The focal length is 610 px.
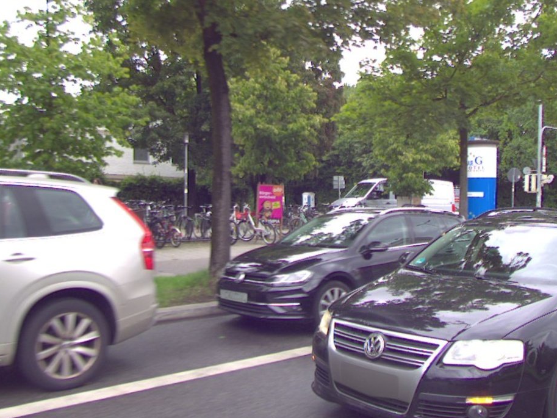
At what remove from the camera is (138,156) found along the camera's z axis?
46.7 meters

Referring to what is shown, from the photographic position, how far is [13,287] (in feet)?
15.2

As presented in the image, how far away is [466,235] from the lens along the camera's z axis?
560 centimetres

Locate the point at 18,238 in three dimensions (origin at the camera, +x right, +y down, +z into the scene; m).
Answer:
(-2.06, 0.23, 4.75)

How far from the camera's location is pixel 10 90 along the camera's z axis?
48.5 ft

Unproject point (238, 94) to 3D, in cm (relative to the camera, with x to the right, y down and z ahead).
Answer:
(-130, -356, 1948)

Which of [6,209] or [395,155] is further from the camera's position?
[395,155]

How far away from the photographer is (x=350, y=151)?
64.9 metres

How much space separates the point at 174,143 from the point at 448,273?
2342cm

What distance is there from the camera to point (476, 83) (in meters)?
12.4

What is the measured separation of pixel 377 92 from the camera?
1271cm

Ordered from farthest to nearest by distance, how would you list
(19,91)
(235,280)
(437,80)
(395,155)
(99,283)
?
(395,155)
(19,91)
(437,80)
(235,280)
(99,283)

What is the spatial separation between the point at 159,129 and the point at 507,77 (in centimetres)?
1635

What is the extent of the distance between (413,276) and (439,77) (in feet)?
31.0

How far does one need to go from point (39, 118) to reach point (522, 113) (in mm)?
47408

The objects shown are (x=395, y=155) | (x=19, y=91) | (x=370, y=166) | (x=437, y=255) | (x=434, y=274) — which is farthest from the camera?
(x=370, y=166)

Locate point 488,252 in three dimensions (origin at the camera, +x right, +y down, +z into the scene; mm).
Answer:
(2064, 418, 6018)

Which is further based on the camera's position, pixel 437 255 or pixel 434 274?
pixel 437 255

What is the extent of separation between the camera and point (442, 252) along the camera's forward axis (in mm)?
5417

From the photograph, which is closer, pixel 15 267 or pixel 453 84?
pixel 15 267

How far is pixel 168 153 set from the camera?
30.1m

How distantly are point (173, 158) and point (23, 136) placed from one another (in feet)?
44.6

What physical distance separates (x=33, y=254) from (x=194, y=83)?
2753 cm
